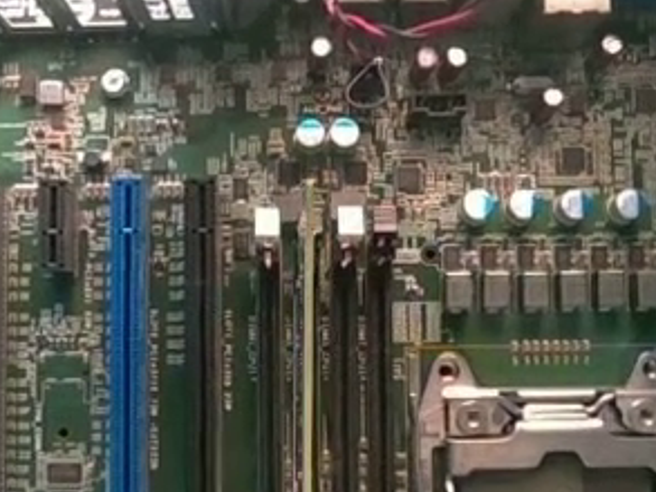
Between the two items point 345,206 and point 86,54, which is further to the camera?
point 86,54

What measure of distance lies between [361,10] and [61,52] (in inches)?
3.40

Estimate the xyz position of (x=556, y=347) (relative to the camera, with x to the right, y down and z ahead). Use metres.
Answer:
(0.063, 0.028, 0.247)

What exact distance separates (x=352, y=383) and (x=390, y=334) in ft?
0.056

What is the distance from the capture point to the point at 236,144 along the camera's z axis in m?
0.251

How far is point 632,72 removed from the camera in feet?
0.846

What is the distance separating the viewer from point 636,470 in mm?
241

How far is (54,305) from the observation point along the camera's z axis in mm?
243

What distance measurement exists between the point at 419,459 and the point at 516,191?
3.05 inches

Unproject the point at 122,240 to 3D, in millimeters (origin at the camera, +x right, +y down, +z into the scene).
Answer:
(-56, -1, 237)

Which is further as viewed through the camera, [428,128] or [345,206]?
[428,128]

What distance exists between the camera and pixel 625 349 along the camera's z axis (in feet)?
0.812

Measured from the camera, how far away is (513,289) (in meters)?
0.248

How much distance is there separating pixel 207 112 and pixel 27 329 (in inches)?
3.13

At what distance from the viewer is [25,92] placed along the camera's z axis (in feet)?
0.819

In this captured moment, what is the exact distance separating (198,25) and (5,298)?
94 mm

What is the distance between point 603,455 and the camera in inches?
9.35

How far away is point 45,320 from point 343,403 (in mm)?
86

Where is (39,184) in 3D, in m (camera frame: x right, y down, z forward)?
(-0.079, -0.017, 0.238)

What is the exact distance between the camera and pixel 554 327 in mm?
247
